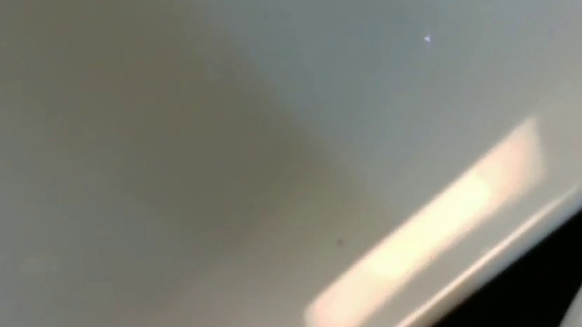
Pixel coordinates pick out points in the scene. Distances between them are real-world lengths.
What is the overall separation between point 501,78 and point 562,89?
0.010m

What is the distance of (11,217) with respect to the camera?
0.096 metres

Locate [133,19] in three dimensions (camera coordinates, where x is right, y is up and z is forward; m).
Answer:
(-0.022, 0.020, 0.093)

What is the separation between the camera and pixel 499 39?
0.333 feet

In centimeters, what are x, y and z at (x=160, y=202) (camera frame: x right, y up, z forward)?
(-2.0, -0.6, 9.9)

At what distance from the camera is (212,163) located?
100mm

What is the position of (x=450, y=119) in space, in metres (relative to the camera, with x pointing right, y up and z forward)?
(0.026, 0.007, 0.103)

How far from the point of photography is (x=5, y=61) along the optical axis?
92 millimetres

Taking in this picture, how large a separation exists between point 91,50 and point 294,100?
0.099 ft

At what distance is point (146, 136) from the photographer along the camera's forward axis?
97 mm

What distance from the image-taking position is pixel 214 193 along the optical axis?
10.1cm

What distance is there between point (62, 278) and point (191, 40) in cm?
4.2

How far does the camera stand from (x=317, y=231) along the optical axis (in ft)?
0.342

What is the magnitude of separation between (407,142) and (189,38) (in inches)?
1.49

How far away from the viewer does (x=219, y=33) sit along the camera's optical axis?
0.095 metres

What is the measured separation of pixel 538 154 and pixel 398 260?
2.8 cm

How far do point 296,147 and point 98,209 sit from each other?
0.104ft

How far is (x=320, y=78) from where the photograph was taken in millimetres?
99
